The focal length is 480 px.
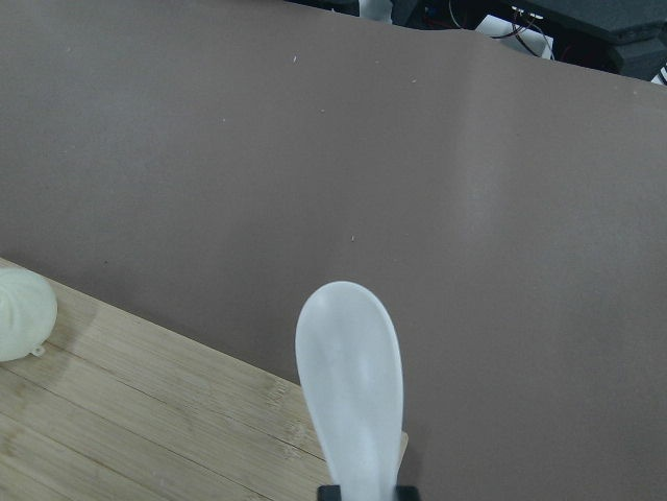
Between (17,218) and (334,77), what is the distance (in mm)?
291

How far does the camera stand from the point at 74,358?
313mm

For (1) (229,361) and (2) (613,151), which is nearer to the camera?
(1) (229,361)

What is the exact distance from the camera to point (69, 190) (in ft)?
1.28

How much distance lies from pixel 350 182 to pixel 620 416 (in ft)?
0.82

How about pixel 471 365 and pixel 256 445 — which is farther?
pixel 471 365

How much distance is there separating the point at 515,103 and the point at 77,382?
1.341ft

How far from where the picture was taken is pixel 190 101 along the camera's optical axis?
435 millimetres

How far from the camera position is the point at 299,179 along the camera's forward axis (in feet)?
1.30

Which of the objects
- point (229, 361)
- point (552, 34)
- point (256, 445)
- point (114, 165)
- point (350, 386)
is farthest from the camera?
point (552, 34)

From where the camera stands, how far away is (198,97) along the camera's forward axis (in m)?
0.44

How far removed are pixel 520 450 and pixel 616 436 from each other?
0.204 feet

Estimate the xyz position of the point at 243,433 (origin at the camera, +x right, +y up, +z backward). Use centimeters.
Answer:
(-5.5, -10.9, -29.2)

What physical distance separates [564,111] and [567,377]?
240mm

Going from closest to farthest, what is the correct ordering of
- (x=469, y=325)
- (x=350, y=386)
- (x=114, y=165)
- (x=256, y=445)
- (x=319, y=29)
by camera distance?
(x=350, y=386)
(x=256, y=445)
(x=469, y=325)
(x=114, y=165)
(x=319, y=29)

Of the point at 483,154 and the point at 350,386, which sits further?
the point at 483,154

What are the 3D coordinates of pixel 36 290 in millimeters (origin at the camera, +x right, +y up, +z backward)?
(-188, -24, -305)

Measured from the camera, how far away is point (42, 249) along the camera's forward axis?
1.193 ft

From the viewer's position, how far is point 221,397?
0.991ft

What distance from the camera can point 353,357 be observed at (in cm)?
18.3

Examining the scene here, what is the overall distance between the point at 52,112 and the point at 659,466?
1.749ft

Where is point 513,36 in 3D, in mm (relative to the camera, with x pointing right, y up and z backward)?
(203, 246, -549)

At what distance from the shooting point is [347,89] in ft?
1.45
